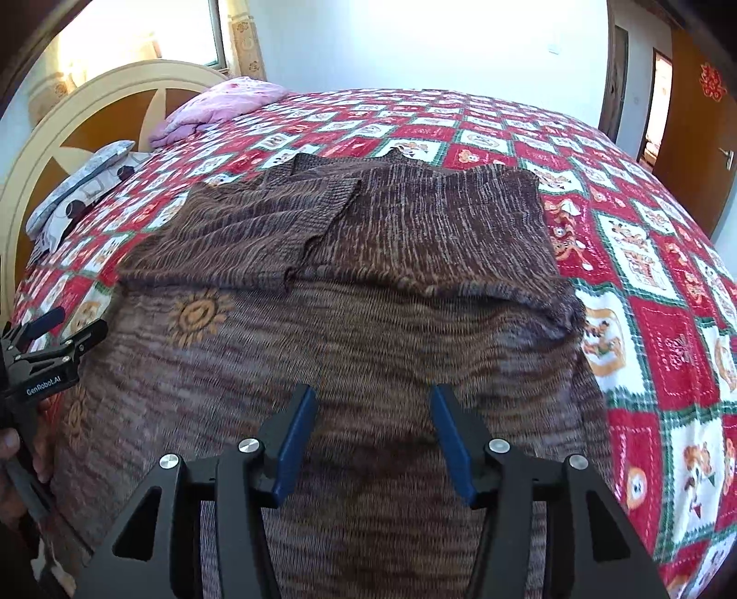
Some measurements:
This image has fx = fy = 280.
1. distance camera pixel (273, 519)
0.090 metres
2. Out of pixel (432, 504) and pixel (426, 187), which one is the farther away?
Pixel (426, 187)
3. Say the depth of pixel (501, 354).
0.123 metres
